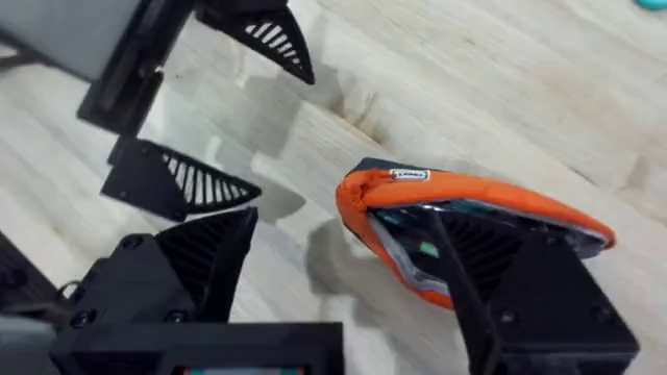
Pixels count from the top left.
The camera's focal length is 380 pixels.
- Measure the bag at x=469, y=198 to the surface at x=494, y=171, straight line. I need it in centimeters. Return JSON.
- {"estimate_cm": 11.1}
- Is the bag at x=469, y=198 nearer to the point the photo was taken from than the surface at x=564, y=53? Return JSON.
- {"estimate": true}
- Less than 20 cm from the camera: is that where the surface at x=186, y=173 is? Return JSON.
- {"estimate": false}
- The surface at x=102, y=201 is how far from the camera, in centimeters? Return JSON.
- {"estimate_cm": 45.6}
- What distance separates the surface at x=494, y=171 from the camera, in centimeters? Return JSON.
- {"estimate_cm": 38.7}
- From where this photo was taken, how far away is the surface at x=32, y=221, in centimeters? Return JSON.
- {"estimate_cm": 46.9}
